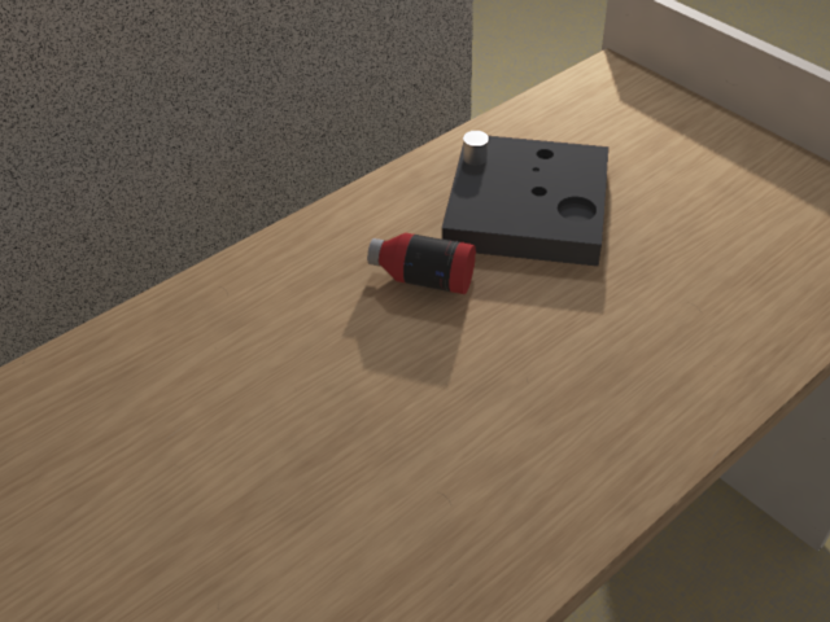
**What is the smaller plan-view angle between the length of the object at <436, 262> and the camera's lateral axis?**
17 degrees

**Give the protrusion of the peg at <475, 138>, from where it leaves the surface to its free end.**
3 centimetres

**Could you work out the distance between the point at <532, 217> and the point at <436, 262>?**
15 centimetres

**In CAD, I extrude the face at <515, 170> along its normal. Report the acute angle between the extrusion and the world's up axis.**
0 degrees

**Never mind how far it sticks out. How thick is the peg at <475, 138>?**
3 centimetres

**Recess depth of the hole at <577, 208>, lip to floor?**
1 centimetre

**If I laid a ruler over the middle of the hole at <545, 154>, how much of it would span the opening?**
2 centimetres

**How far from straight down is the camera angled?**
45 degrees

